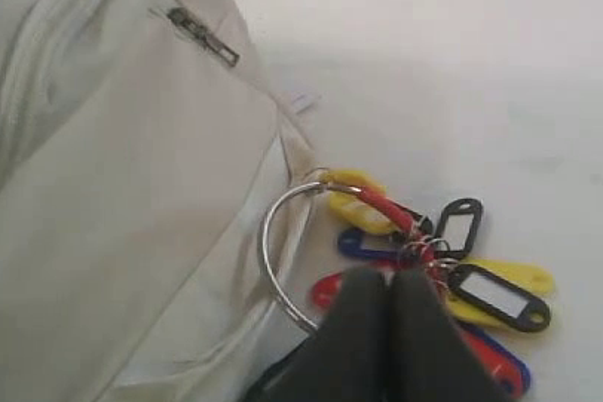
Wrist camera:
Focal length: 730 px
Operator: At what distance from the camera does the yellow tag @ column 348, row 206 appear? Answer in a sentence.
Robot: The estimated depth of the yellow tag @ column 348, row 206 from the camera is 36.8 cm.
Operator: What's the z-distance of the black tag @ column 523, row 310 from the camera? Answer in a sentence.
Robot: The range from the camera to the black tag @ column 523, row 310 is 32.4 cm.
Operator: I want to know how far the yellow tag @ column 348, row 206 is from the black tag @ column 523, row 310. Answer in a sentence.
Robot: The yellow tag @ column 348, row 206 and the black tag @ column 523, row 310 are 10.0 cm apart.
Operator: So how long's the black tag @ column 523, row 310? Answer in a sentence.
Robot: Based on the photo, the length of the black tag @ column 523, row 310 is estimated at 4.8 cm.
